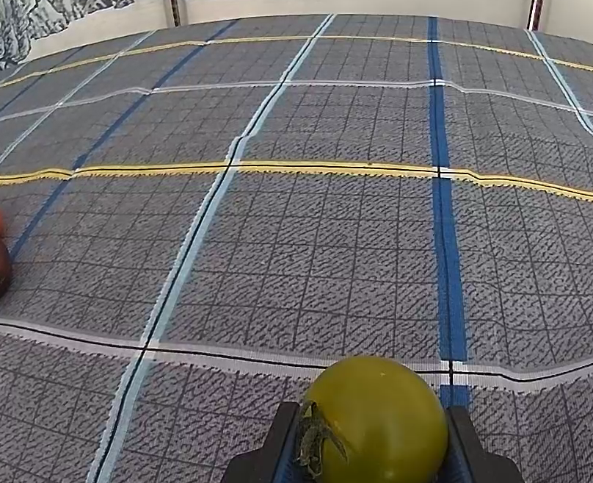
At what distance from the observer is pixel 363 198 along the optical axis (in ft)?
0.648

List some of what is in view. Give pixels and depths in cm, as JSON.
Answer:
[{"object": "plaid-covered bench", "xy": [442, 206], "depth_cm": 18.8}, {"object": "green tomato", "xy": [376, 440], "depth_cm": 9.2}]

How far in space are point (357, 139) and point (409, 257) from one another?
3.61 inches

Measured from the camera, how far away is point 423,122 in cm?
24.6

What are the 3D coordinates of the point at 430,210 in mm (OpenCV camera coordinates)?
(56, -14, 187)

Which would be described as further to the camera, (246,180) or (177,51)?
(177,51)

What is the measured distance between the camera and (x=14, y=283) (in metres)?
0.184

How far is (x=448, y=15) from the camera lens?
51.2cm

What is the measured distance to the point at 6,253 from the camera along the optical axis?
18.4 centimetres

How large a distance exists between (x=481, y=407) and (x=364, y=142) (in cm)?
15.3

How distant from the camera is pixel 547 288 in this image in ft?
0.489

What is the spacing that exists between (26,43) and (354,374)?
79.8 centimetres

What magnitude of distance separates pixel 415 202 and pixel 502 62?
21.7 centimetres

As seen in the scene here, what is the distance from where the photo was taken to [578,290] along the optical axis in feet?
0.482

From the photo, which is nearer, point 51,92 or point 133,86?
point 133,86

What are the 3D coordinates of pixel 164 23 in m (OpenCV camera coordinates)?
(-0.206, -0.324, 0.601)

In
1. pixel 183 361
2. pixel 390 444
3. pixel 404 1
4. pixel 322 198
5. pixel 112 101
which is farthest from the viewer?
pixel 404 1

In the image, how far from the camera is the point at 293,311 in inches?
6.07
